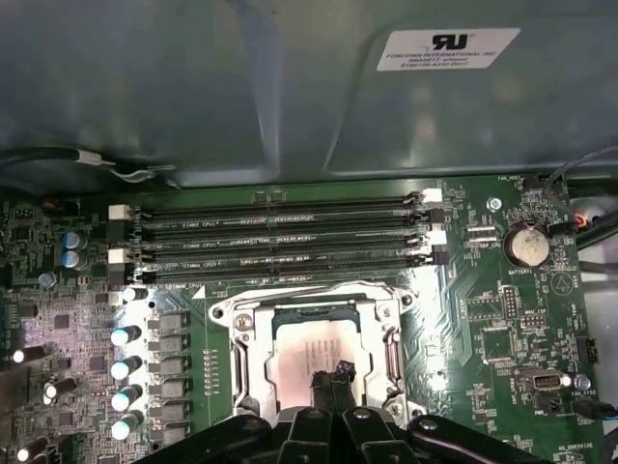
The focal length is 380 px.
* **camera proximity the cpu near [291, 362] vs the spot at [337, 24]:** the spot at [337, 24]
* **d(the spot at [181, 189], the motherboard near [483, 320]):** 17.0 cm
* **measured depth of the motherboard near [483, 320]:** 19.8 cm
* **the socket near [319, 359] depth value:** 18.3 cm
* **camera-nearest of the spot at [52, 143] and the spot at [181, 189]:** the spot at [52, 143]
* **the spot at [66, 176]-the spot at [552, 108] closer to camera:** the spot at [552, 108]
